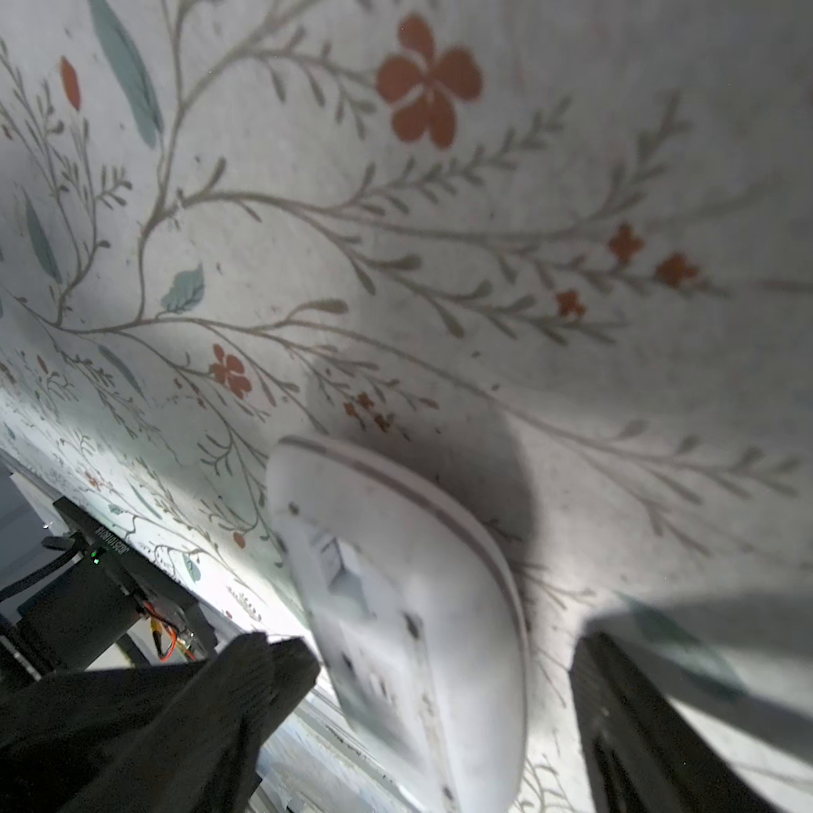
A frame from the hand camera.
In the wrist view, the vertical jog that puts the tool tip in line with the mouse at (429, 619) is 1.6 centimeters up.
